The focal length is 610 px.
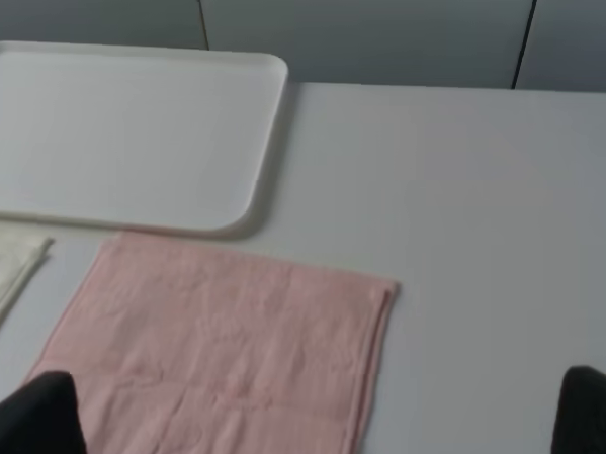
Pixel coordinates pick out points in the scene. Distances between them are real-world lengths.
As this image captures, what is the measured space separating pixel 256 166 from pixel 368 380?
0.233 metres

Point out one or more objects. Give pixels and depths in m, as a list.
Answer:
- pink towel (226, 359): 0.450 m
- tray (124, 137): 0.601 m

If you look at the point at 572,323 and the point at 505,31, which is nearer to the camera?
the point at 572,323

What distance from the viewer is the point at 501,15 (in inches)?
26.61

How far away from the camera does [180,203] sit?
54.7 cm

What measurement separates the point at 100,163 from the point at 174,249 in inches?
5.14

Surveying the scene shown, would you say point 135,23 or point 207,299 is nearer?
point 207,299

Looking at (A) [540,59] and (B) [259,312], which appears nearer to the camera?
(B) [259,312]

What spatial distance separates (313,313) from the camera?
0.473 meters

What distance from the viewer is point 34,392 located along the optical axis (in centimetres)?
9.7

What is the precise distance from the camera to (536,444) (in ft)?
1.351

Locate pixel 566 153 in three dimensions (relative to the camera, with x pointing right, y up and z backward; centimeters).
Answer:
(24.4, 6.8, -57.8)

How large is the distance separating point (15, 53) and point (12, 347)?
0.373 m

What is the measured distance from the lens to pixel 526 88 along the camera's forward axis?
0.738 metres

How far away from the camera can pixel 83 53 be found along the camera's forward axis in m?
0.682

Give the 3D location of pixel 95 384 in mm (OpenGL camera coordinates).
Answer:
(-147, -112, -439)

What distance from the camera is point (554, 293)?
0.484m

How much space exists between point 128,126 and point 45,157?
8.3cm
